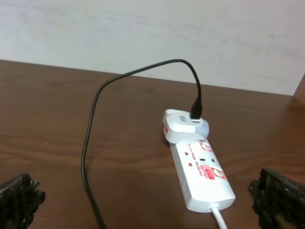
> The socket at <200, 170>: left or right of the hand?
right
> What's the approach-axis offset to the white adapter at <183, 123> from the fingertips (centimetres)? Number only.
24.2
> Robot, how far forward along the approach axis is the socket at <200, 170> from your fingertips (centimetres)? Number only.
17.7
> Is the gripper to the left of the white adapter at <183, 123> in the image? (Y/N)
Y.
